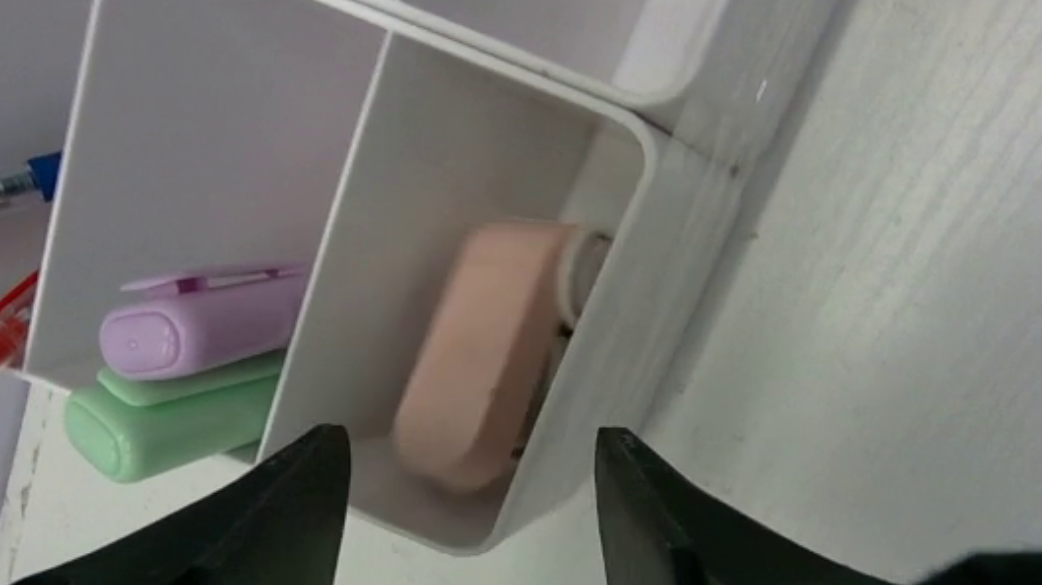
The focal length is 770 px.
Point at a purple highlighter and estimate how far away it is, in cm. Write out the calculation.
Pixel: (215, 318)
Edges: (101, 338), (299, 305)
Size in pixels = sqrt((299 - 101)**2 + (338 - 305)**2) = 201 px
Real size ~ 3.7 cm
Depth = focal length * real size / size in pixels = 770 * 3.7 / 201 = 14.2 cm
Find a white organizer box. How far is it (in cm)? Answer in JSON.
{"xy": [264, 117], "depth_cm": 18.1}
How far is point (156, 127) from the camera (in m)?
0.161
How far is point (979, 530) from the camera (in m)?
0.173
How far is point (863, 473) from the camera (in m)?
0.185
